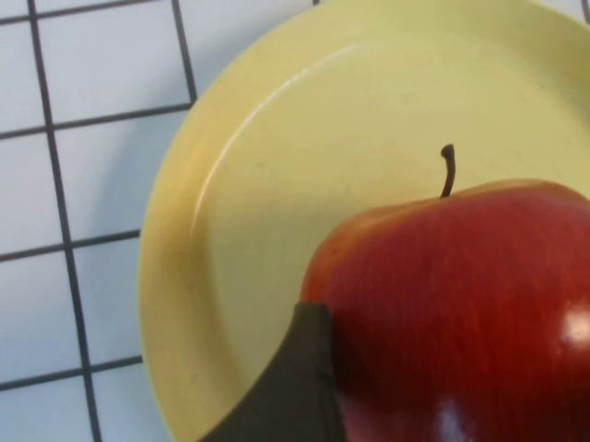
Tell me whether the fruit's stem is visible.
Yes, it is visible.
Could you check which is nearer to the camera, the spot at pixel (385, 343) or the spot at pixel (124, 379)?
the spot at pixel (385, 343)
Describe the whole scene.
A shiny red apple with a short dark stem is on a round yellow plate. The plate rests on a white surface with a grid of dark lines. A dark, blurry shape, possibly part of the gripper, is at the bottom of the view.
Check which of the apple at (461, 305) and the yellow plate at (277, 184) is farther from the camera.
the yellow plate
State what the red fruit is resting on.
The red apple is on a yellow plate.
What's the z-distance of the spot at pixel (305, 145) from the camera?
7.3 inches
